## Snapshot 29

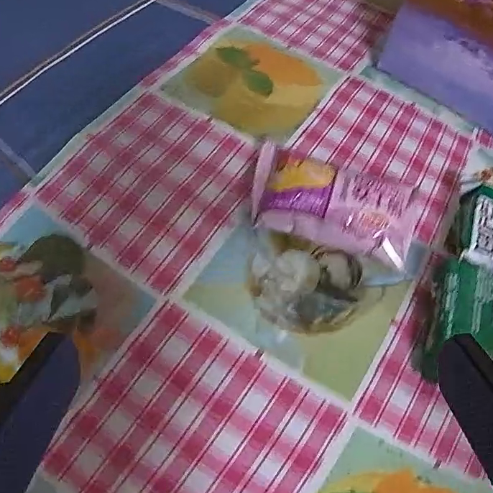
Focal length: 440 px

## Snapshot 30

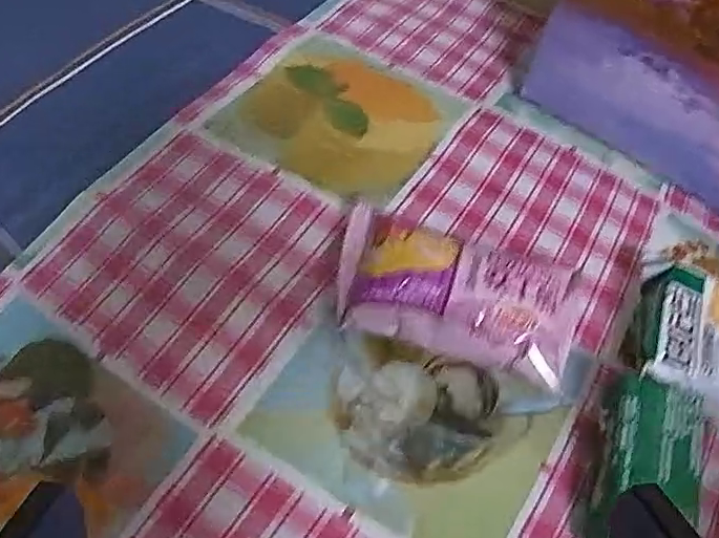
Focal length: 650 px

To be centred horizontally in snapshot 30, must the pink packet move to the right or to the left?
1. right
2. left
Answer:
2
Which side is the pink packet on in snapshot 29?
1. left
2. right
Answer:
2
